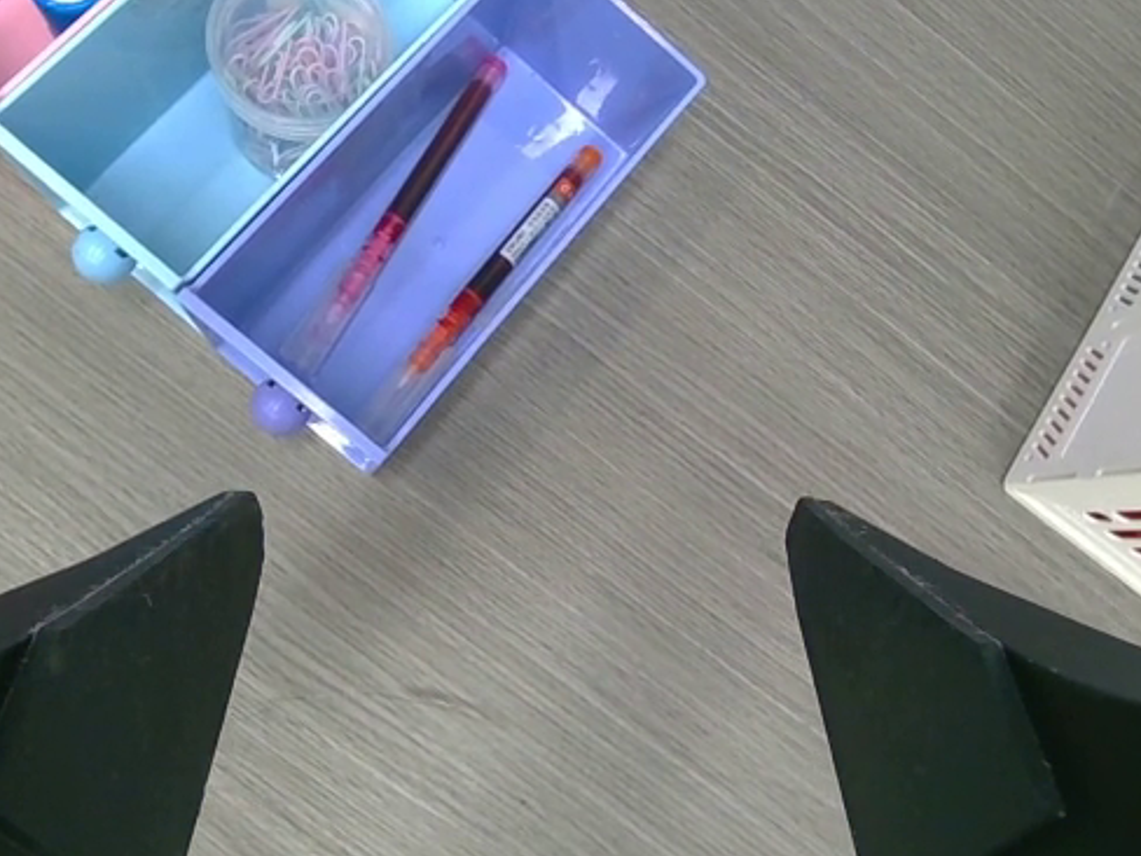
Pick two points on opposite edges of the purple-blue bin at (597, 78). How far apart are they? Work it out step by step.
True span ≈ 18.0 cm
Edges: (253, 407), (634, 14)
Span in the image = √((634 - 253)² + (407 - 14)²) = 547 px
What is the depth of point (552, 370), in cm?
35.1
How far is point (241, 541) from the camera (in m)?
0.141
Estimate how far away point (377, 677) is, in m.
0.323
